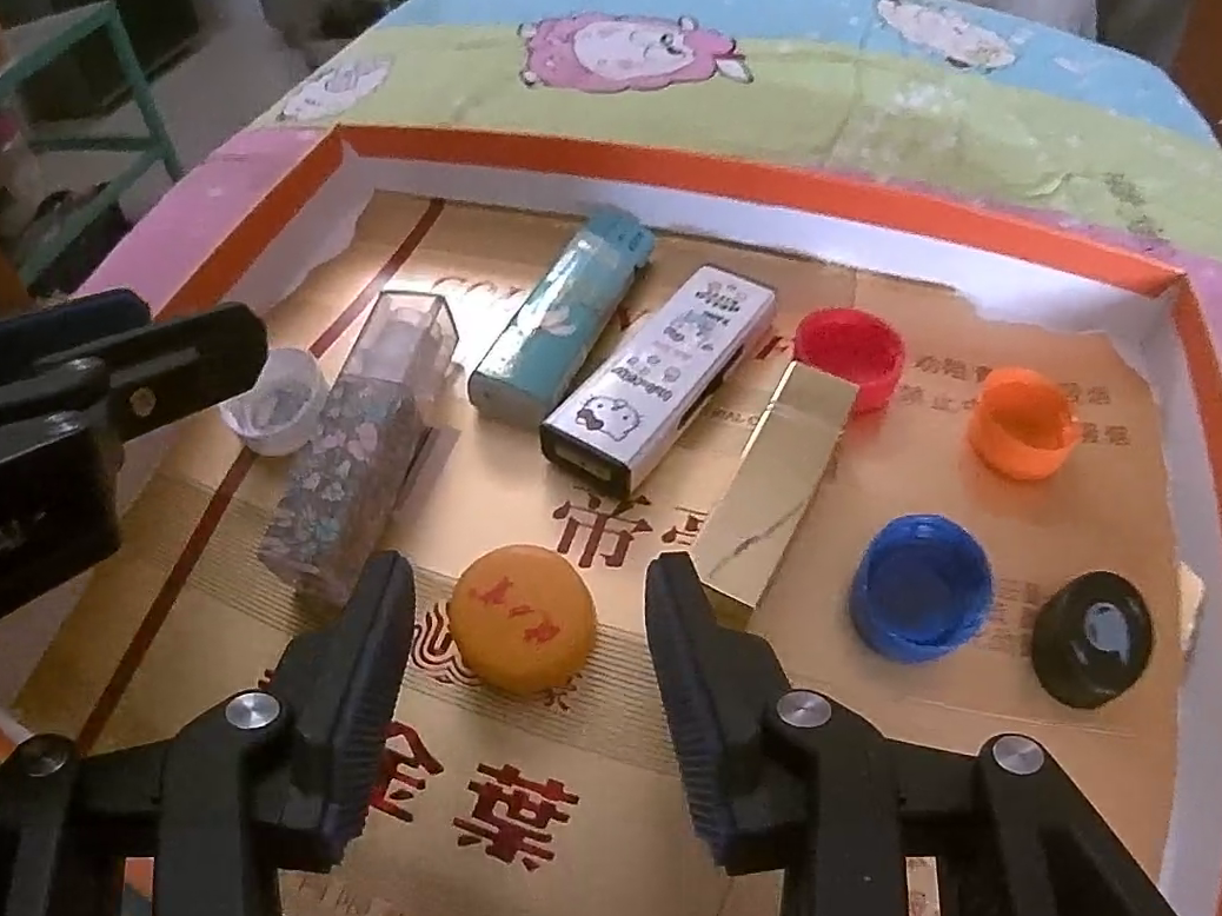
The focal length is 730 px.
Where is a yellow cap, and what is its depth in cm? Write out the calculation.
Position in the image: (523, 616)
Edge pixels: (449, 621), (597, 621)
Size in pixels = 597 - 449 = 148 px
Real size ≈ 3.0 cm
Distance from the camera = focal length × real size / size in pixels = 730 × 3.0 / 148 = 14.8 cm
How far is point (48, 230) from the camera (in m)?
1.355
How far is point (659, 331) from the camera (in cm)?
18.6
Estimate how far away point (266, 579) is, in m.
0.167
